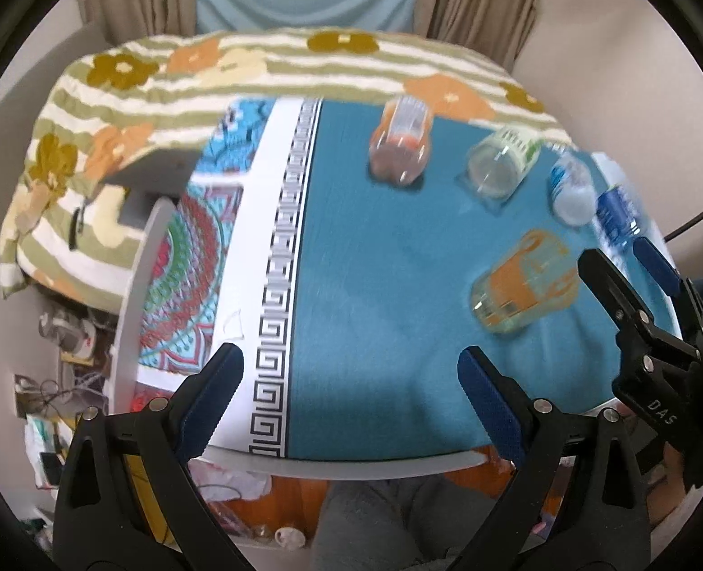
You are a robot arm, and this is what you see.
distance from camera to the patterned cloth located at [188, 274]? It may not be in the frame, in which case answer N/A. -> 21.0 centimeters
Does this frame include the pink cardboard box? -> no
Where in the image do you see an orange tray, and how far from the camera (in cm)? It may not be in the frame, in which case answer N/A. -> N/A
